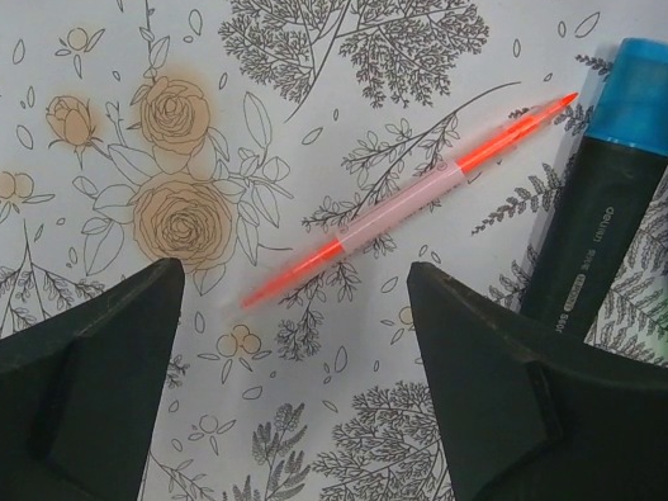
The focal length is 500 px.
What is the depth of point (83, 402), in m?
0.083
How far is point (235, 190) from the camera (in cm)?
18.5
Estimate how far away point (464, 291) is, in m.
0.116
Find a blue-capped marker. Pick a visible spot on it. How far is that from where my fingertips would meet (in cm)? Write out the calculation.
Where the fingertips would meet: pixel (294, 271), depth ≈ 14.9 cm
Blue-capped marker: pixel (654, 80), depth ≈ 15.1 cm
Forward = object depth - fingertip depth = 15.1 - 14.9 = 0.2 cm
Right of the fingertips ≈ 11.1 cm
Down from the fingertips ≈ -5.8 cm
Distance = sqrt(forward^2 + right^2 + down^2) = sqrt(0.2^2 + 11.1^2 + (-5.8)^2) = 12.5 cm
